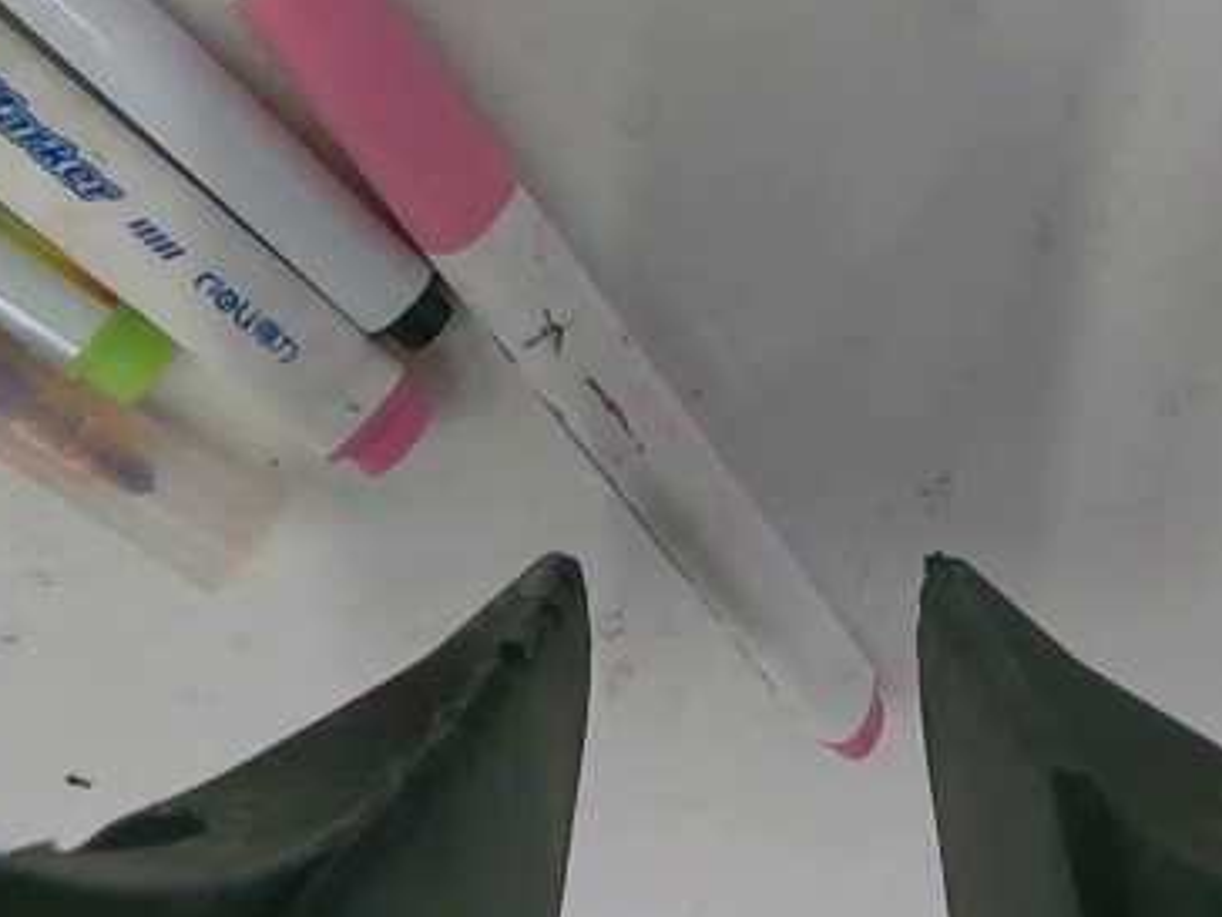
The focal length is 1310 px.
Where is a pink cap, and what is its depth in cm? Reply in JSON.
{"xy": [431, 156], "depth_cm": 13.0}
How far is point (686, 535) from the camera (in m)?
0.16
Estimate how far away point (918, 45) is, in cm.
13.9
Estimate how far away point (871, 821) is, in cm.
20.4
